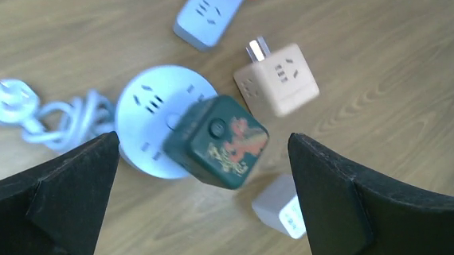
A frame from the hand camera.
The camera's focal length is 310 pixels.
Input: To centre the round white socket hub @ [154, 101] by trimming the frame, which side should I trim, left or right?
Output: Right.
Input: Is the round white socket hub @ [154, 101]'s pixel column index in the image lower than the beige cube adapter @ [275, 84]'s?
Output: Yes.
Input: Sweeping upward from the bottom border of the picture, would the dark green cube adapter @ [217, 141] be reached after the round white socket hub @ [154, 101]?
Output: No.
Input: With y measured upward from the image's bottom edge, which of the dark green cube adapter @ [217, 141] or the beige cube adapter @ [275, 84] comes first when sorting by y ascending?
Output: The dark green cube adapter.
